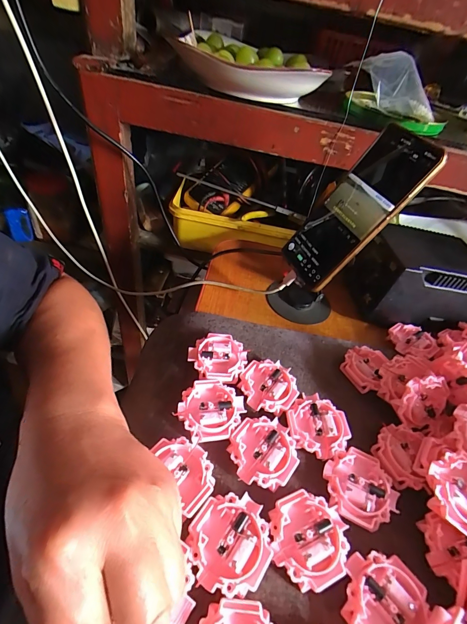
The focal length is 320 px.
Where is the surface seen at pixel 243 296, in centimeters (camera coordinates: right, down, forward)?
(1.2, -1.9, 39.8)

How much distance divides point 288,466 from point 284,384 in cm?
7.2

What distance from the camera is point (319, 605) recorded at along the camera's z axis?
0.198 meters

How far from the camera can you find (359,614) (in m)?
0.189

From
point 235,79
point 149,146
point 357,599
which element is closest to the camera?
point 357,599

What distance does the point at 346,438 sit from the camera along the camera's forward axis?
268 millimetres

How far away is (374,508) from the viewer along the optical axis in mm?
230

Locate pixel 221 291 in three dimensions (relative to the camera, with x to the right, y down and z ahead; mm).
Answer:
(-16, -26, 399)

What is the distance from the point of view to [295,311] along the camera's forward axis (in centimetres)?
39.4

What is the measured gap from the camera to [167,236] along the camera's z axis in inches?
22.36

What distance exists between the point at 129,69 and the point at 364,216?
1.067ft

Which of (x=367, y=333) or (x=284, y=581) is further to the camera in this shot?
(x=367, y=333)

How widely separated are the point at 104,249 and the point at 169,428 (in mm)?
388

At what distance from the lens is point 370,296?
1.293ft

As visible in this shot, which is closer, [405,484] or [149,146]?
[405,484]

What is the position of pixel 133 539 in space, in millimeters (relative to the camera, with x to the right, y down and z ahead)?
(-44, 99, 138)

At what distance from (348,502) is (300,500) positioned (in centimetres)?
3.6

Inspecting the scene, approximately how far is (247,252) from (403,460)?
30.6 cm

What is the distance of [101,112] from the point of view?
38.9cm

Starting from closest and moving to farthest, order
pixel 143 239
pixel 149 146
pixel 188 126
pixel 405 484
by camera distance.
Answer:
pixel 405 484 < pixel 188 126 < pixel 143 239 < pixel 149 146

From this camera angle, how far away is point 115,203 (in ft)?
1.568

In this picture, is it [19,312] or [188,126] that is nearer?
[19,312]

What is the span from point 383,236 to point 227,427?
0.298 meters
